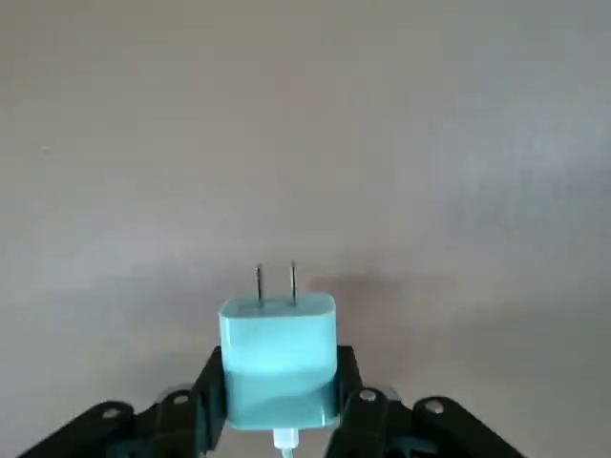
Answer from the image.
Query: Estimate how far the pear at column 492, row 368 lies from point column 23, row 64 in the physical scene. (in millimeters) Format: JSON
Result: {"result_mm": null}
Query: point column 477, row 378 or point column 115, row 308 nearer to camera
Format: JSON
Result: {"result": "point column 477, row 378"}
